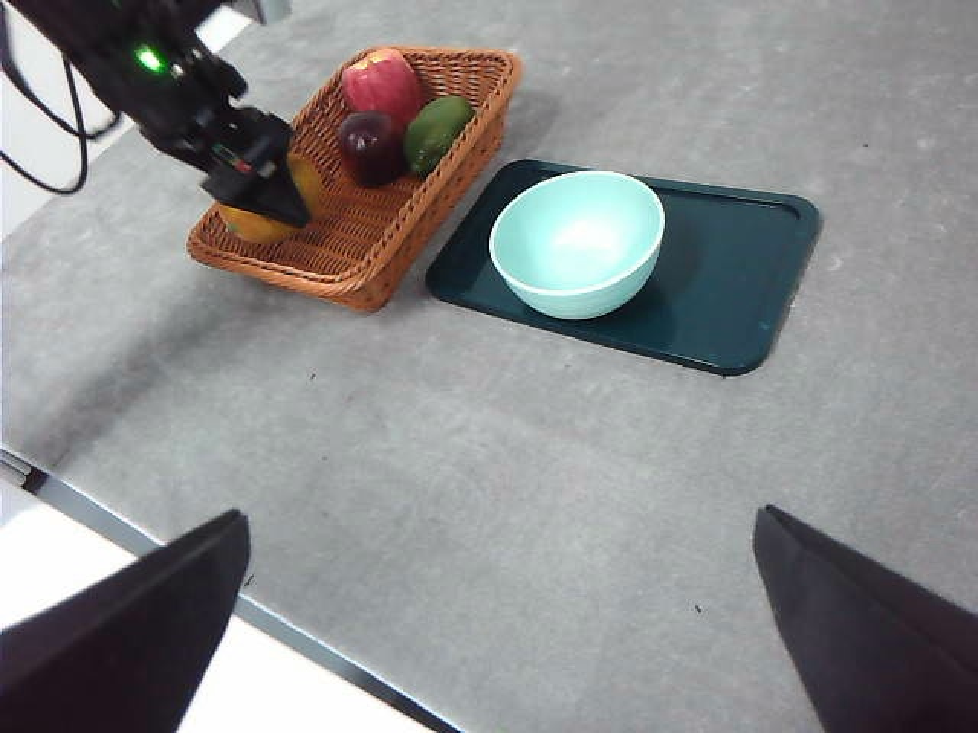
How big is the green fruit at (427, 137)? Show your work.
True size ≈ 7.3 cm
Endpoints: (408, 164), (458, 96)
Size in the image = sqrt((458 - 408)^2 + (164 - 96)^2) = 84 px
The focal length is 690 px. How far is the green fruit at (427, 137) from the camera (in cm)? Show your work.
Distance from the camera = focal length * true size / size in the image = 690 * 7.3 / 84 = 60.0 cm
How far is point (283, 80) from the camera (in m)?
0.815
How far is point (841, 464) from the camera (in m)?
0.390
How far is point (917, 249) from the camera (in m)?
0.463
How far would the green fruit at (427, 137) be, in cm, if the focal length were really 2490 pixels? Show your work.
Distance from the camera = focal length * true size / size in the image = 2490 * 7.3 / 84 = 216.4 cm
